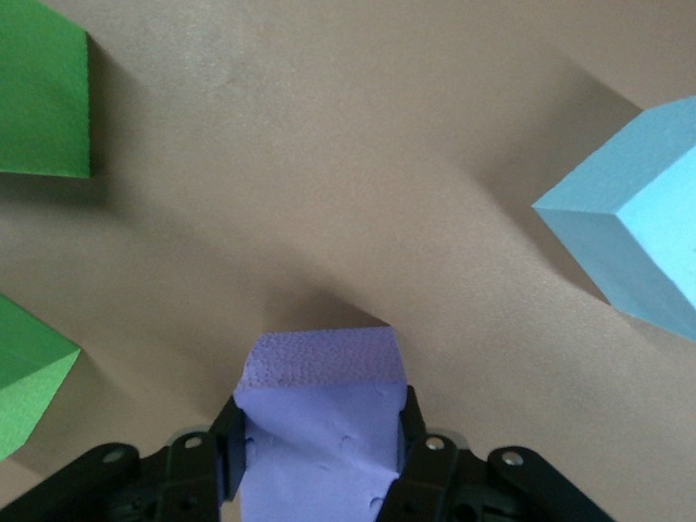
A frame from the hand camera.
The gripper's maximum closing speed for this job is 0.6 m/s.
What distance separates point (198, 251) from the camera?

0.19m

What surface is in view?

A plain beige-brown surface

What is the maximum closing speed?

0.6 m/s

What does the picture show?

A black gripper holds a purple block, with two green blocks and a light blue block nearby.

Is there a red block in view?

No, there is no red block in view.

